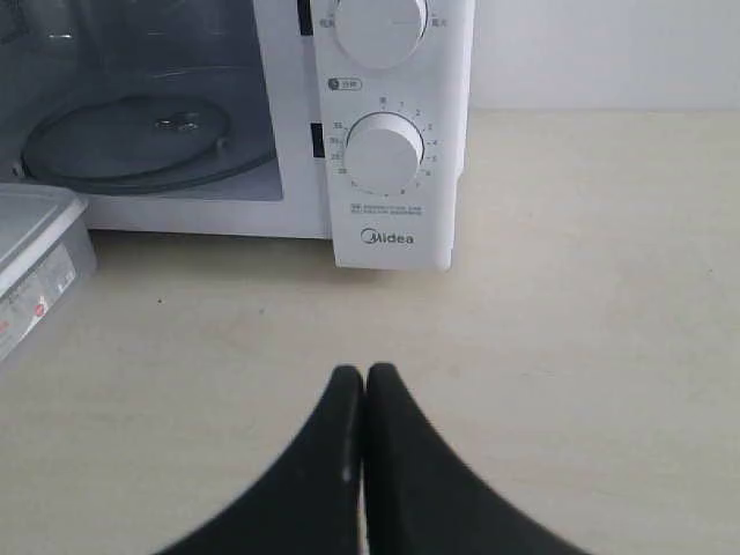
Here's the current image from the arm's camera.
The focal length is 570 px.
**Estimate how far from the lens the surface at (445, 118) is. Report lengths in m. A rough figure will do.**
0.33 m

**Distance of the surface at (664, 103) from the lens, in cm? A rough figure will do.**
64 cm

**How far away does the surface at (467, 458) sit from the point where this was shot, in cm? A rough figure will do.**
30 cm

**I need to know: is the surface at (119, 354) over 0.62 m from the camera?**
No

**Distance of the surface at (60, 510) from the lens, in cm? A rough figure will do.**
29 cm

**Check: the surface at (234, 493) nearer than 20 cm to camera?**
No

